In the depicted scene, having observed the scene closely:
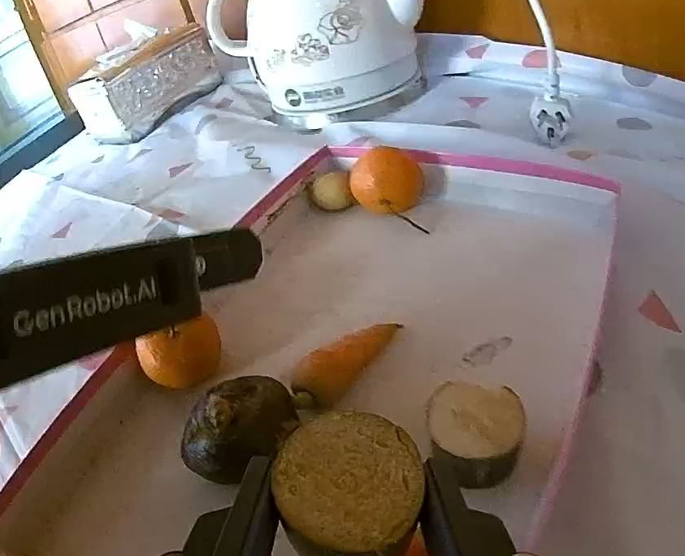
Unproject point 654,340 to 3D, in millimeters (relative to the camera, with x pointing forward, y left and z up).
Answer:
(189, -138, -24)

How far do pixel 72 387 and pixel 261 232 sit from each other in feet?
0.452

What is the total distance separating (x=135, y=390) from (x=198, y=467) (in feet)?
0.228

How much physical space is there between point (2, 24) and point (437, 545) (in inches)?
180.30

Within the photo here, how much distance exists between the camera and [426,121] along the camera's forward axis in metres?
0.386

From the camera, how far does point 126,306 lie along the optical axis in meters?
0.083

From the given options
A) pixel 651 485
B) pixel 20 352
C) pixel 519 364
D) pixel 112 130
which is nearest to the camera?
pixel 20 352

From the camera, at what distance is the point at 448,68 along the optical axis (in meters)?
0.456

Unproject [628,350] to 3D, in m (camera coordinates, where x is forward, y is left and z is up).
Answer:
(0.188, -0.123, -0.028)

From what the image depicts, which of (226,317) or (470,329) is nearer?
(470,329)

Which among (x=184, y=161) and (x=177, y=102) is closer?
(x=184, y=161)

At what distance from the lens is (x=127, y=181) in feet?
1.486

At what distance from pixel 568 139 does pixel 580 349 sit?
0.206 meters

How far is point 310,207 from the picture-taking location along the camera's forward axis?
1.021 feet

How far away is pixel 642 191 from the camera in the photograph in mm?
254

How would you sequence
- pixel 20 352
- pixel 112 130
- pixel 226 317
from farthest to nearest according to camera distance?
pixel 112 130 → pixel 226 317 → pixel 20 352

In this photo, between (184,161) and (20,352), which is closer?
(20,352)

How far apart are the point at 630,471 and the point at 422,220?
0.574ft

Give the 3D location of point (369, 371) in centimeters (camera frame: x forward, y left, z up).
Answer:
(20.6, -1.1, -3.9)

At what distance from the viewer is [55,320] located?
0.072 m

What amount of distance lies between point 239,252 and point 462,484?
0.108m

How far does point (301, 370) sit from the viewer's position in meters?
0.191

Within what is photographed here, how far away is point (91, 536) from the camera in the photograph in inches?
6.61
